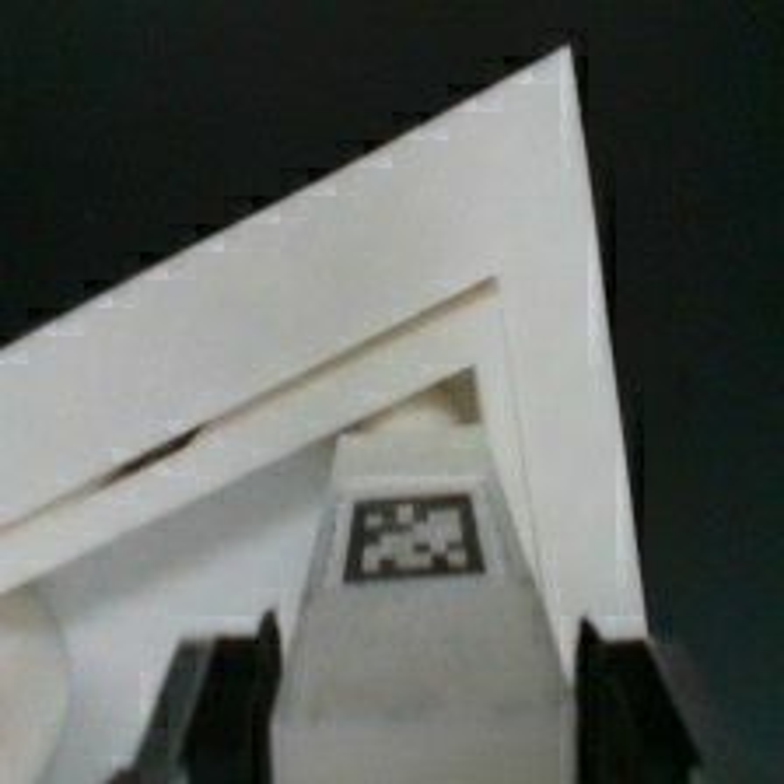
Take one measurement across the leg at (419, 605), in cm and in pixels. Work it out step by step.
Physical size: about 2.9 cm
Edge pixels: (302, 605), (540, 605)
Size in the image = 540 - 302 = 238 px
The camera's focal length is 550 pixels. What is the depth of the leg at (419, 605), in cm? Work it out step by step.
Depth = focal length * physical size / size in the image = 550 * 2.9 / 238 = 6.7 cm
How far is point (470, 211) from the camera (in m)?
0.114
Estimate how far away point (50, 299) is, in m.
0.144
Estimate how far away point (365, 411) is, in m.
0.118
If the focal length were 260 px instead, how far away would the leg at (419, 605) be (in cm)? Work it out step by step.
Depth = focal length * physical size / size in the image = 260 * 2.9 / 238 = 3.2 cm
